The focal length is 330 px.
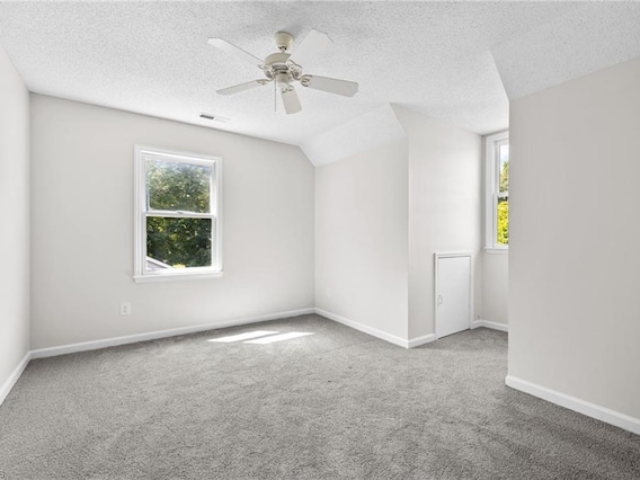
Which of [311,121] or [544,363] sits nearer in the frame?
[544,363]

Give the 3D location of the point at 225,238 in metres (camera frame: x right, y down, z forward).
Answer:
(-1.16, -0.02, 4.03)

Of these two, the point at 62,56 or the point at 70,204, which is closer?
the point at 62,56

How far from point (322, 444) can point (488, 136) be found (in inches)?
153

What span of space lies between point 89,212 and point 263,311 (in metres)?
2.24

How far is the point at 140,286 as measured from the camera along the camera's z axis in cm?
349

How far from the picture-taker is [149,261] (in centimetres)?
357

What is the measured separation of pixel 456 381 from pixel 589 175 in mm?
1713

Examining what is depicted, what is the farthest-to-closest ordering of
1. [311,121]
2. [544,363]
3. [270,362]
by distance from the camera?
[311,121]
[270,362]
[544,363]

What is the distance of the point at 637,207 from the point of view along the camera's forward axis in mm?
1877

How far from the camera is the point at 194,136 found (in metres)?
3.81

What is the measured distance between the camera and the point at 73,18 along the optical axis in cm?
192

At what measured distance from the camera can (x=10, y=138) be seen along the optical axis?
238 cm

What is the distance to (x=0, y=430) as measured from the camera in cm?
188

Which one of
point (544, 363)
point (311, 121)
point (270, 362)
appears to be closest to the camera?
point (544, 363)

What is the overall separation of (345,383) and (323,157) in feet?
9.66

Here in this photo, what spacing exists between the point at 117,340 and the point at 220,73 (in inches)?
110

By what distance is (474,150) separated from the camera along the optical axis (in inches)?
159

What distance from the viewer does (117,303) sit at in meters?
3.37

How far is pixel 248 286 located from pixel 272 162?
1665 mm

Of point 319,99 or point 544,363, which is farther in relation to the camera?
point 319,99

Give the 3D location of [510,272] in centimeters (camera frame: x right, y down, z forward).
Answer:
(144, 24, 249)

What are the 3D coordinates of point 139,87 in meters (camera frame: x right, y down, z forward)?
(-1.55, -1.31, 2.81)
